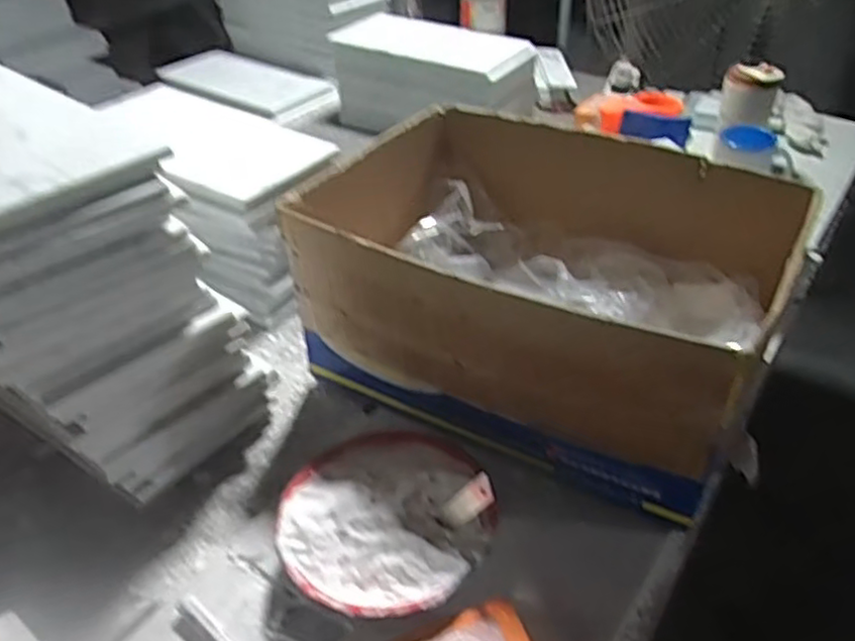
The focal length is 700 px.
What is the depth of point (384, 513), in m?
0.54
